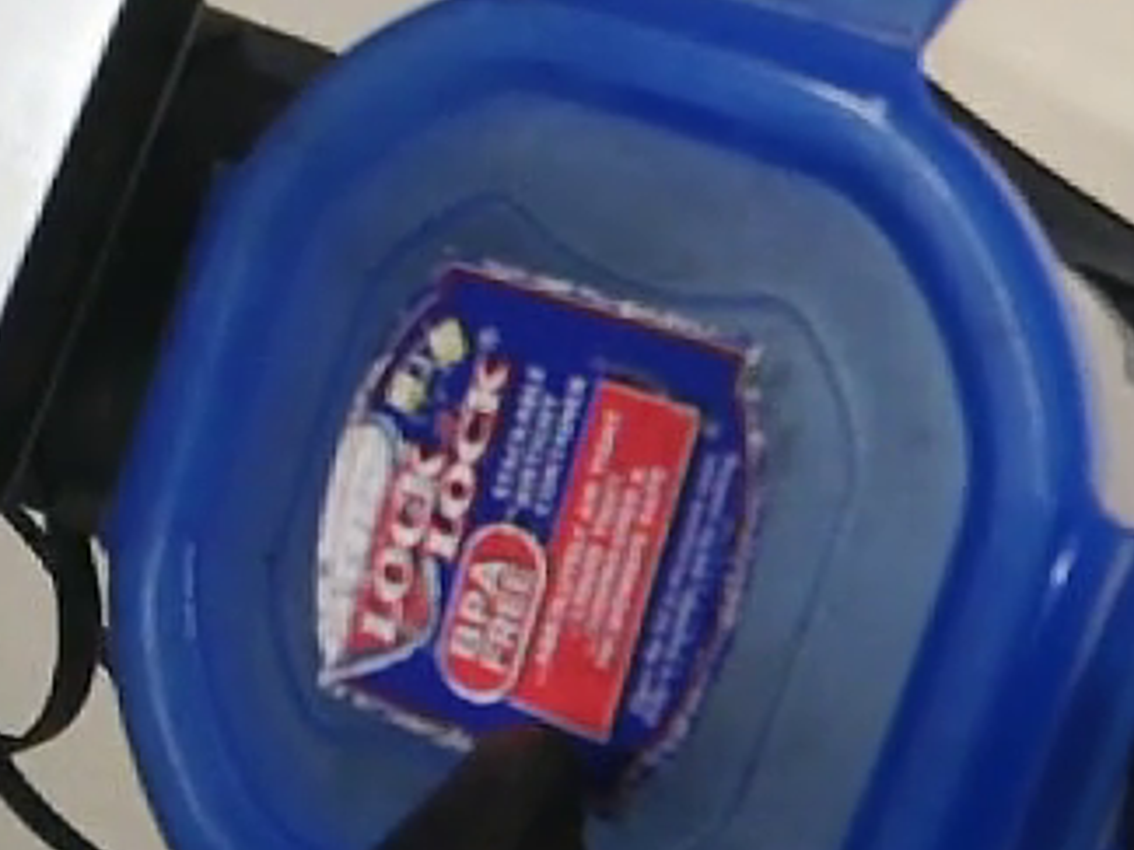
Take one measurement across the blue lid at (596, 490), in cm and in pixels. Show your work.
True size: about 7.6 cm
Endpoints: (118, 638), (1075, 343)
Size in pixels = sqrt((1075 - 118)^2 + (638 - 343)^2) = 1001 px
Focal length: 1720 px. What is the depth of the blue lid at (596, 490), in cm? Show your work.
Distance from the camera = focal length * true size / size in pixels = 1720 * 7.6 / 1001 = 13.1 cm
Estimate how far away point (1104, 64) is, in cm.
28.0
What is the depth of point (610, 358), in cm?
12.3
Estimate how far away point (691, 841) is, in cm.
12.1
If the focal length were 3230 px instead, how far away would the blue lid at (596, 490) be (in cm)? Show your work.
Distance from the camera = focal length * true size / size in pixels = 3230 * 7.6 / 1001 = 24.5 cm
